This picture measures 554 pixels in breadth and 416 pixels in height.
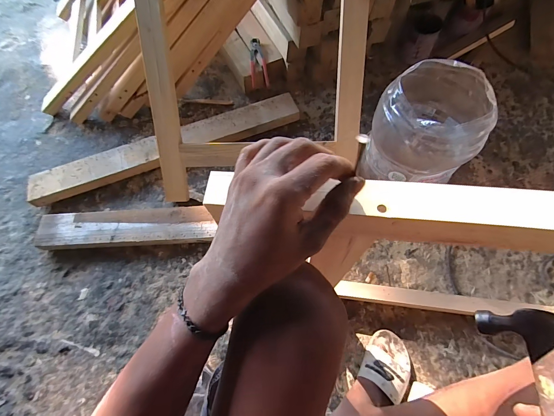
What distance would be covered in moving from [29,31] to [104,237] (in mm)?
1186

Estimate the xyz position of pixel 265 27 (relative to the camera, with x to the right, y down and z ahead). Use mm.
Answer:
(-41, -668, 1060)

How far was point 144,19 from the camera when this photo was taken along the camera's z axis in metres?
0.687

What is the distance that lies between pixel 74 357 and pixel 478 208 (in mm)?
910

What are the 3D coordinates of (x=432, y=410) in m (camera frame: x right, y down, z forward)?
(0.233, 0.304, 0.429)

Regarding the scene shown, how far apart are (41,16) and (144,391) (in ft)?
5.870

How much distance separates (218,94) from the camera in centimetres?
106.2

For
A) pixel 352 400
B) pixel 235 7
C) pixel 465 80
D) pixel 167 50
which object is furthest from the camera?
pixel 235 7

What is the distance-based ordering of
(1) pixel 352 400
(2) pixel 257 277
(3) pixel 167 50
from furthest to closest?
(3) pixel 167 50 → (1) pixel 352 400 → (2) pixel 257 277

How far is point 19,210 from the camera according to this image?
2.953 ft

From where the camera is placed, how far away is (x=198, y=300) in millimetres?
215

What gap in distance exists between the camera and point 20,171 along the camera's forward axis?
96.2 centimetres

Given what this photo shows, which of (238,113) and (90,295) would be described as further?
(238,113)

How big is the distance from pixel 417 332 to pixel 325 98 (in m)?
0.788

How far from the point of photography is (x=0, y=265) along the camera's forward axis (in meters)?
0.823

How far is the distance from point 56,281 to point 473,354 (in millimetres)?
1108

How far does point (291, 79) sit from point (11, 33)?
130.5 centimetres

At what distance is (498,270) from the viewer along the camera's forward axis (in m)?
0.761

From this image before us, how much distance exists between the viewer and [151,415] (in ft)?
0.766

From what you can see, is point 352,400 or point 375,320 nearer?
point 352,400

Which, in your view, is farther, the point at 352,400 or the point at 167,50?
the point at 167,50

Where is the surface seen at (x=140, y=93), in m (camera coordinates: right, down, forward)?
(-0.456, -0.381, 0.953)

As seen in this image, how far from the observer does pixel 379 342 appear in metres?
0.689
